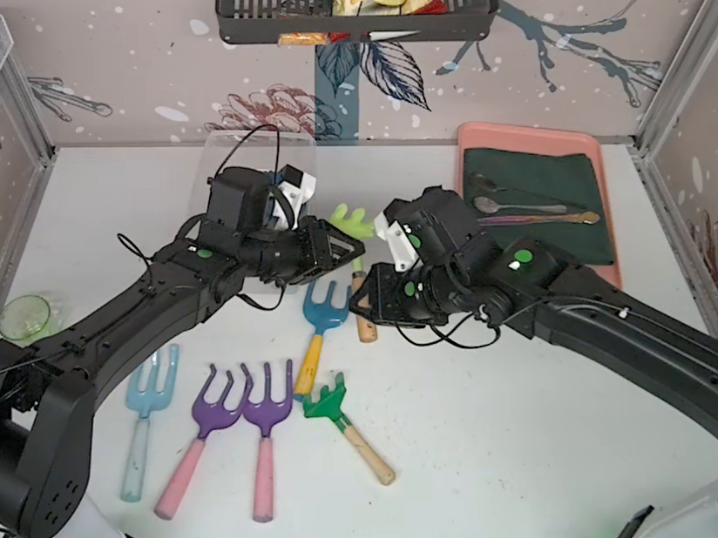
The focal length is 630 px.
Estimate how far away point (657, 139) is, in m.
1.238
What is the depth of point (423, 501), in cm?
82.1
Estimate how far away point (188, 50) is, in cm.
112.4
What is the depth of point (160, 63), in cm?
115.1
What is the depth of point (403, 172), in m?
1.210
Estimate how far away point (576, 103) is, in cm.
123.2
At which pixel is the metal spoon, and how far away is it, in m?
(484, 203), 1.110 m
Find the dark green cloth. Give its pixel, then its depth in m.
(550, 204), 1.132 m
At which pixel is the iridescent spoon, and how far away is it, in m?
(591, 216), 1.105 m
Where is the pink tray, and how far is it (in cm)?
(557, 142), 121.3 cm
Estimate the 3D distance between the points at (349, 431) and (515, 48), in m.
0.724
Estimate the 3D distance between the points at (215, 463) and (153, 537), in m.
0.114
